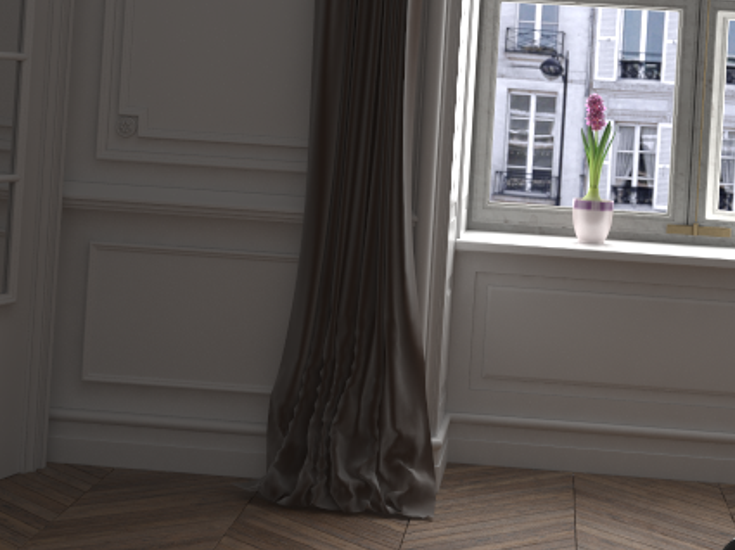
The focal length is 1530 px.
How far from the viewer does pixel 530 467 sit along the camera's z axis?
4.81 metres

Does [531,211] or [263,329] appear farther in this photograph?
[531,211]

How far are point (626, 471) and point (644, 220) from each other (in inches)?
32.1

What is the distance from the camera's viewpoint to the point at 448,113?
14.3 ft

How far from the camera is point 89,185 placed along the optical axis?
178 inches

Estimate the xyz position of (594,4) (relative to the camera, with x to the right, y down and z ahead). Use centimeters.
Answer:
(75, -89, 494)

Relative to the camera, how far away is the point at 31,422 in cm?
448

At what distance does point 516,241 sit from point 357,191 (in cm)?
67

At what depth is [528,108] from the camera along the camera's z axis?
7.83 metres

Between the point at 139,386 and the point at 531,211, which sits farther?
the point at 531,211

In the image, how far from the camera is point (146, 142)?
14.8 ft

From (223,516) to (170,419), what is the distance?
50 centimetres

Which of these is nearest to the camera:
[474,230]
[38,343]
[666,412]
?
[38,343]

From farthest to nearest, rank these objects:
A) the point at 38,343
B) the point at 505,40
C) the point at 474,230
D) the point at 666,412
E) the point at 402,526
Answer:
the point at 505,40
the point at 474,230
the point at 666,412
the point at 38,343
the point at 402,526

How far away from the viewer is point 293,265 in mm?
4483

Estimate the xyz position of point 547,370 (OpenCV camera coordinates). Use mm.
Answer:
(558, 293, 4783)

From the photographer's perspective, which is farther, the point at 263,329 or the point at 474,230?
the point at 474,230

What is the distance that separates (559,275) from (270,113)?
104 cm

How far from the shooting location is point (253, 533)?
401 centimetres

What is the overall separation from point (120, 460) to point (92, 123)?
98 cm

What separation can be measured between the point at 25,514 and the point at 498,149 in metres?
4.27

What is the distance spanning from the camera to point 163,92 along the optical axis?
4.48m

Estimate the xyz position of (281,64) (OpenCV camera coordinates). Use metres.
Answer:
(-0.25, -0.61, 4.43)
